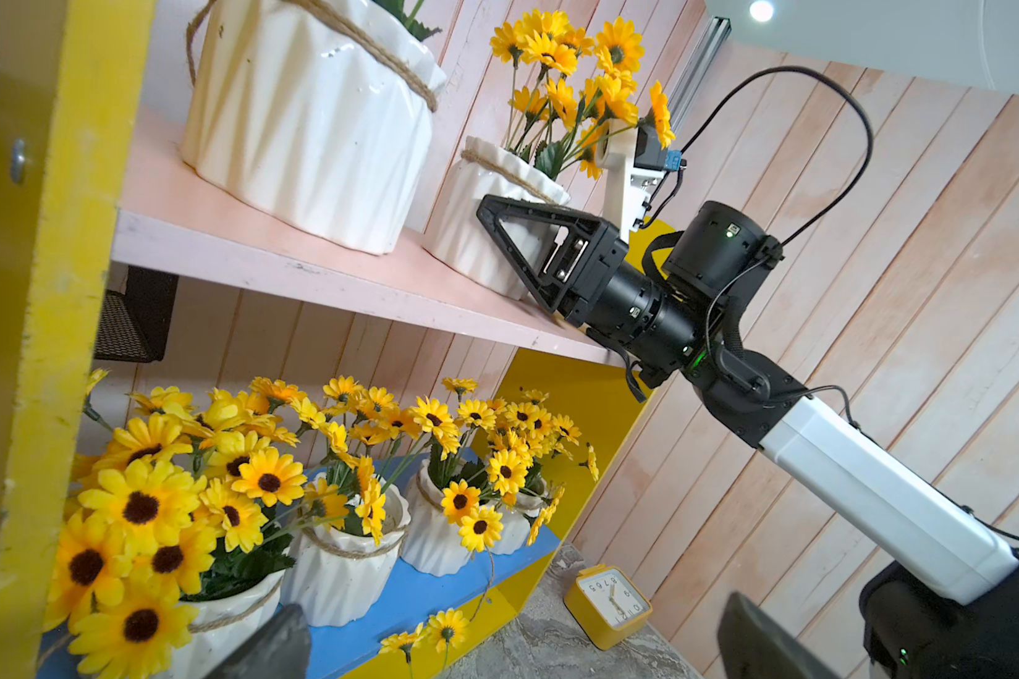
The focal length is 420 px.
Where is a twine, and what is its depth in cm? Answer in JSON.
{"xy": [469, 156], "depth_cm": 24.8}
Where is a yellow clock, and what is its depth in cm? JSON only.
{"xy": [608, 606], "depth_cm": 67.7}
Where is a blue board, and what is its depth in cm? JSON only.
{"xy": [415, 595], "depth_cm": 37.9}
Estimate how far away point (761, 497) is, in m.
0.733
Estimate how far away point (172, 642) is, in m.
0.156
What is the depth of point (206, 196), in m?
0.140
